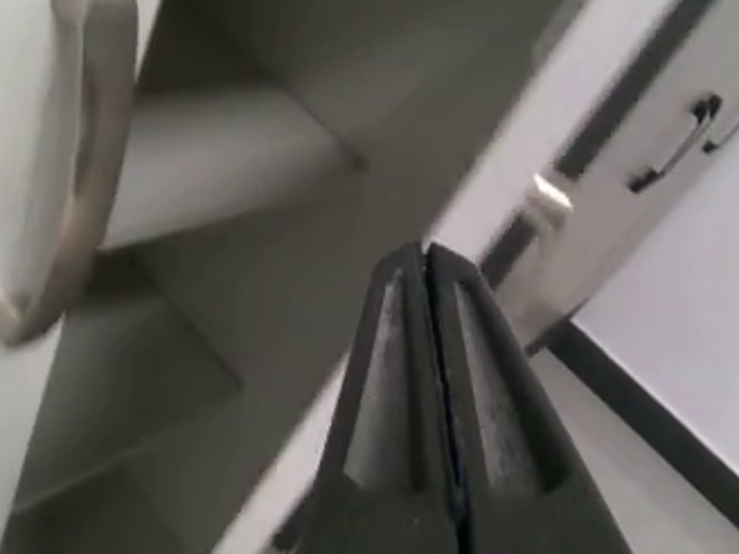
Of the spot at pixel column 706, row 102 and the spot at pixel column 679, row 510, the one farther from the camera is the spot at pixel column 679, row 510.
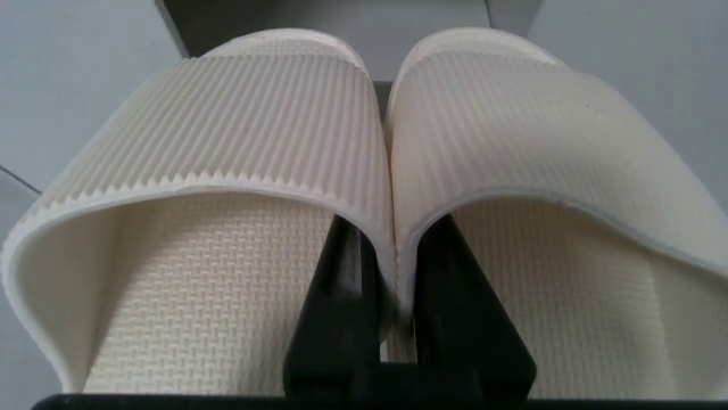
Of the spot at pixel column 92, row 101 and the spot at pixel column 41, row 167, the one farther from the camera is the spot at pixel column 41, row 167.
